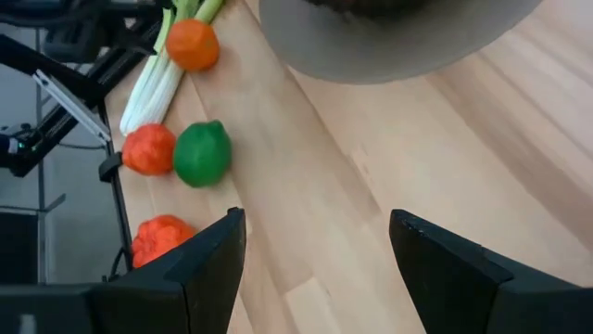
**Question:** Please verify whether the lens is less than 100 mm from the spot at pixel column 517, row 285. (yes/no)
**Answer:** Yes.

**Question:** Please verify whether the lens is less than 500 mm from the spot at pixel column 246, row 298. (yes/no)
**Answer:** Yes.

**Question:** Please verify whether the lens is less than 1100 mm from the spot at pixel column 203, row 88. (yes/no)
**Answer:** Yes.

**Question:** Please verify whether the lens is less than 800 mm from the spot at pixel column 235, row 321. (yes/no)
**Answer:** Yes.

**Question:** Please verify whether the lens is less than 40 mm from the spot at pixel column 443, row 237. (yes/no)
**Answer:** No.

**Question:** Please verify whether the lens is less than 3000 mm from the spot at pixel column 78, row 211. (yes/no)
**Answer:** Yes.

